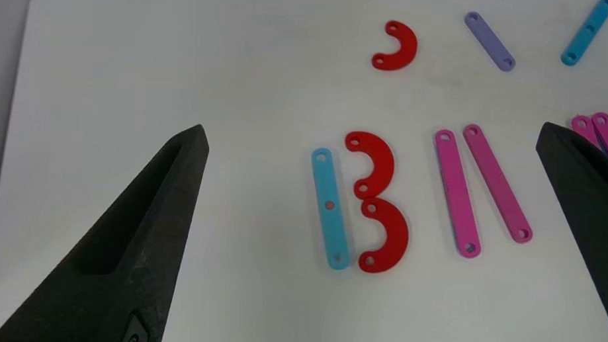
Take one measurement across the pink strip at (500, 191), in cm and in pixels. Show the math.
Real size: about 12.8 cm
Edge pixels: (469, 125), (525, 242)
Size in the image = sqrt((525 - 469)^2 + (242 - 125)^2) = 130 px
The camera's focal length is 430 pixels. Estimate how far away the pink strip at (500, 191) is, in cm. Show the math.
Depth = focal length * real size / size in the image = 430 * 12.8 / 130 = 42.3 cm
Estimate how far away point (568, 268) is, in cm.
38.7
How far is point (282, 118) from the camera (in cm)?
45.5
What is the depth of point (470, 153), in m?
0.435
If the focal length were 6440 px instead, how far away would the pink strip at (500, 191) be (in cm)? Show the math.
Depth = focal length * real size / size in the image = 6440 * 12.8 / 130 = 634.1 cm
